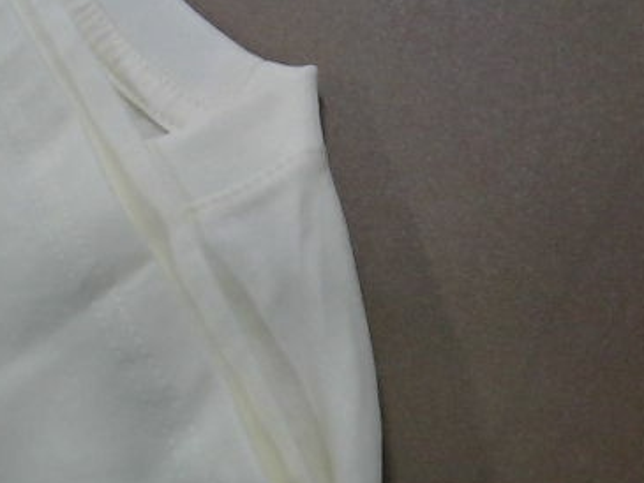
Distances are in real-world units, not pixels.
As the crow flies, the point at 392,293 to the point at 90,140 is three inches.
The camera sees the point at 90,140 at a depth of eight inches.
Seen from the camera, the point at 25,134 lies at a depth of eight inches.
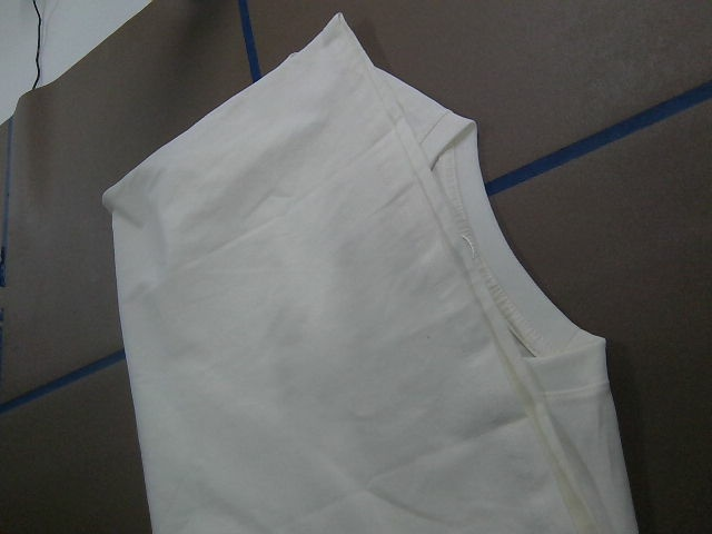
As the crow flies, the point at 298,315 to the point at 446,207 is five inches.
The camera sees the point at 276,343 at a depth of fifteen inches.
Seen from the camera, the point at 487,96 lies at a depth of fourteen inches.
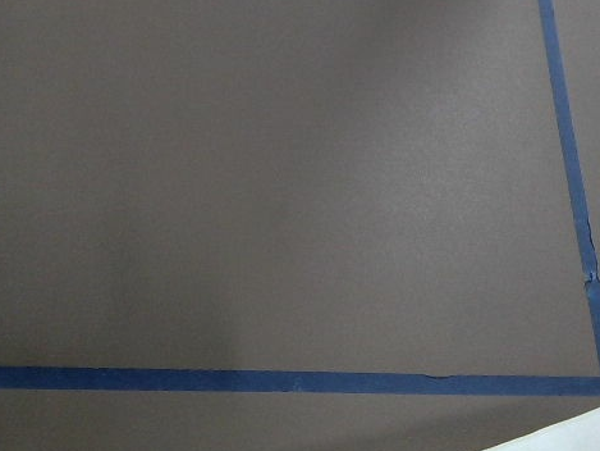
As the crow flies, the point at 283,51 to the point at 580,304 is nine inches.
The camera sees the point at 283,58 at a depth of fourteen inches.
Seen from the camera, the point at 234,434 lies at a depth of eleven inches.
